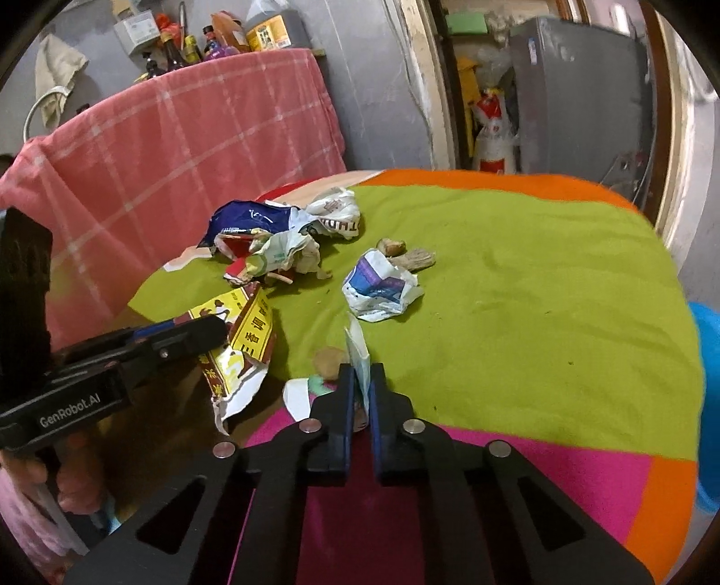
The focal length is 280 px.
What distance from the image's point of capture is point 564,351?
0.322 ft

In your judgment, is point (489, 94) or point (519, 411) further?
point (489, 94)

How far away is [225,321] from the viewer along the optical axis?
139 mm

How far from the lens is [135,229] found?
236 mm

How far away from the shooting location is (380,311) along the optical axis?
0.158 meters

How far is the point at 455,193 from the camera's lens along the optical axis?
23.5cm

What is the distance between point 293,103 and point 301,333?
0.476 meters

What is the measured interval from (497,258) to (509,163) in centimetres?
149.5

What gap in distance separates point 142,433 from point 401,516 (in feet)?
0.540

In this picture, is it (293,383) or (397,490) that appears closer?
(397,490)

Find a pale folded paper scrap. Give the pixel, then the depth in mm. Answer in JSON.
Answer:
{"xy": [358, 355], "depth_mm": 118}

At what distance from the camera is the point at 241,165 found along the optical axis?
36.0cm

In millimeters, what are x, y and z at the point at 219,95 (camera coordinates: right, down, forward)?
(-201, -287, 289)

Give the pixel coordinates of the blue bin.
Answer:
[707,404]

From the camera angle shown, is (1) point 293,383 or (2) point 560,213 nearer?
(1) point 293,383

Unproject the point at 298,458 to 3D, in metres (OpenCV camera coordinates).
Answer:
(-0.016, 0.044, 0.063)

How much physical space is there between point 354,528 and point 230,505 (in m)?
0.054

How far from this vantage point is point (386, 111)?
0.567m

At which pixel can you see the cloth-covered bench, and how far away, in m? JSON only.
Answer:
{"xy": [518, 287], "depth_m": 0.139}

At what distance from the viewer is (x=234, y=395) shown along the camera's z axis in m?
0.119
